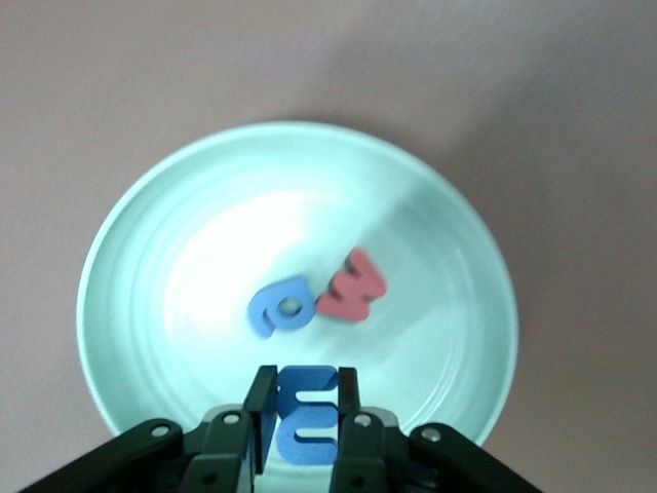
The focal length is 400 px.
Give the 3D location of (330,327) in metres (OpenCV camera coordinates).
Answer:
(-0.001, 0.038, 0.201)

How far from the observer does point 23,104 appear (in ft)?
0.61

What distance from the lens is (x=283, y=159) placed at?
0.17 metres

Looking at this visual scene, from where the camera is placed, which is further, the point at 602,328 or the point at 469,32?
the point at 602,328

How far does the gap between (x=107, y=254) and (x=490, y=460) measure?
169 mm

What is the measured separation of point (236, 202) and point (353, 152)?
0.202ft

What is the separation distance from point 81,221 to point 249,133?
10.6 cm

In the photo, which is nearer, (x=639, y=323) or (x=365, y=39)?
(x=365, y=39)

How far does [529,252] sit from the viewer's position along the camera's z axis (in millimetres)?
192

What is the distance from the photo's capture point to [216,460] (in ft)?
0.31

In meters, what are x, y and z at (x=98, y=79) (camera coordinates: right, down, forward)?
(-0.108, -0.079, 0.182)

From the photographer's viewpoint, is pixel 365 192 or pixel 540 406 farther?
pixel 540 406

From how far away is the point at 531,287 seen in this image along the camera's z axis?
0.641ft

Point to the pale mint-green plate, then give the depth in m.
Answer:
(138, 215), 0.176 m

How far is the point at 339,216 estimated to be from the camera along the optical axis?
7.39 inches

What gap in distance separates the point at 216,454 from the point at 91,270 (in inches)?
4.47

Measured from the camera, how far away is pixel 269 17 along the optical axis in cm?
17.3

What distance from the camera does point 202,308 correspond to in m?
0.20
